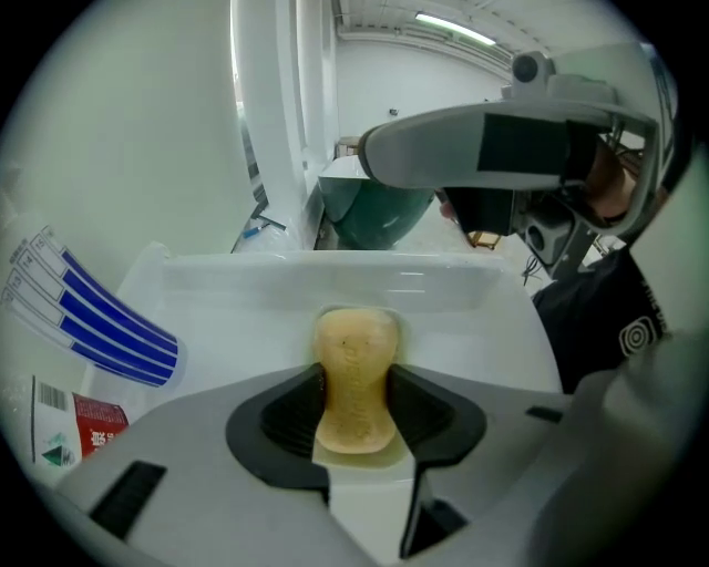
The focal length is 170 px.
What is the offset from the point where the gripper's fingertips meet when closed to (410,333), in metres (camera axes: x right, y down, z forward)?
(0.043, -0.007, 0.033)

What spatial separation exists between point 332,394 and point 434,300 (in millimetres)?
129

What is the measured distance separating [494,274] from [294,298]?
0.230 m

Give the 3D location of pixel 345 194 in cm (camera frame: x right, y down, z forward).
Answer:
(-4.9, -46.2, 80.8)

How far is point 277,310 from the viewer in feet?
0.496

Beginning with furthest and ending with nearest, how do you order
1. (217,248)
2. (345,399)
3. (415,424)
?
(217,248), (345,399), (415,424)

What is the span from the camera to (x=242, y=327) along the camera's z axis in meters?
0.141

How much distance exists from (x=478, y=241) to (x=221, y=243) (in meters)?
1.944

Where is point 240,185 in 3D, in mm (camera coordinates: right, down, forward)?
(-570, -492, 675)

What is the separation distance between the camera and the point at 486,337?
138 mm

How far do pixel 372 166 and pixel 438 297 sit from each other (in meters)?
0.144

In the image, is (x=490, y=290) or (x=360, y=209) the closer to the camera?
(x=490, y=290)

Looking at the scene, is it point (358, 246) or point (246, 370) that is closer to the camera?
point (246, 370)

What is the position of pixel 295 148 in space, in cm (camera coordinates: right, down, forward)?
(-32.7, -74.3, 74.9)

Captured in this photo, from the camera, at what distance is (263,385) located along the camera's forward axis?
0.115 m

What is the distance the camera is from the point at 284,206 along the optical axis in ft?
3.063

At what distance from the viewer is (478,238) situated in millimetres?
1355

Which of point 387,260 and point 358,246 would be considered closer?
point 387,260

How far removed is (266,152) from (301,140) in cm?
96.1

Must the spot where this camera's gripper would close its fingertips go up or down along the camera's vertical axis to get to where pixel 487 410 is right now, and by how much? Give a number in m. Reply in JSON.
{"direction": "down", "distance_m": 0.058}

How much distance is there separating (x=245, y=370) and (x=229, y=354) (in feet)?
0.076

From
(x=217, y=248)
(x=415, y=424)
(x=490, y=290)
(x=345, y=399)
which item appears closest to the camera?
(x=415, y=424)

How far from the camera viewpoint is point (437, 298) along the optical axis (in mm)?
162

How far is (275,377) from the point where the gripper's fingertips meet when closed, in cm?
7.7

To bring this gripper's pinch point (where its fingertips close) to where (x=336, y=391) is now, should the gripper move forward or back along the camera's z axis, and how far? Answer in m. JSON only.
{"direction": "back", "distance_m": 0.023}

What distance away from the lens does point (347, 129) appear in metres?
2.495

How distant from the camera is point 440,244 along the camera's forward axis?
55.70 inches
